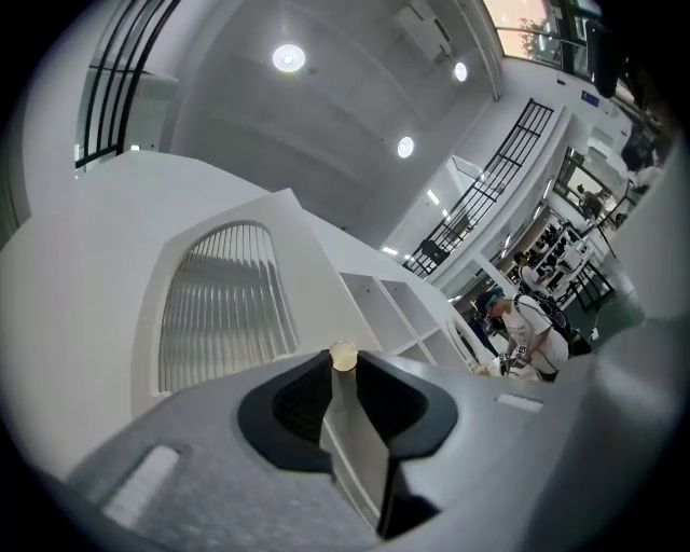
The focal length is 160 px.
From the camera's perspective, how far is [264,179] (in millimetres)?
3501

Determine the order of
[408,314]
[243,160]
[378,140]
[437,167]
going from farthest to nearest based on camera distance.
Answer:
[437,167]
[378,140]
[243,160]
[408,314]

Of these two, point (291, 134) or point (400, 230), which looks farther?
point (400, 230)

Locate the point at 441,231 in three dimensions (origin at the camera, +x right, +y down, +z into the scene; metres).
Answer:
(2.948, -1.271, 4.434)

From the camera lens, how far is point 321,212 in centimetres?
484.9

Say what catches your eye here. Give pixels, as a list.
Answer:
- ribbed pane (221, 313)
- small cream knob (342, 355)

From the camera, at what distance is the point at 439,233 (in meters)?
4.500

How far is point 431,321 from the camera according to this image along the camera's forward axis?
743mm

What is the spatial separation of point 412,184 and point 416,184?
0.159 metres

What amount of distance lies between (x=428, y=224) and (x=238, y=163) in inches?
234.40

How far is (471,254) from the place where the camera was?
11.130ft

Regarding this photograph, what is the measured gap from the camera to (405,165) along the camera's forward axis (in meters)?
4.295

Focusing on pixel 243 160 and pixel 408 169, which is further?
pixel 408 169

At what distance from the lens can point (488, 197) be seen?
10.518ft

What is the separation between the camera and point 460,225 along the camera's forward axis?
3.948 meters

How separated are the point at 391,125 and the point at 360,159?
50.47 inches

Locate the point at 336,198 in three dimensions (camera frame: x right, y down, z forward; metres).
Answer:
(-0.217, -2.249, 4.672)

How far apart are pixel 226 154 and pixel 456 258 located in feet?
19.578
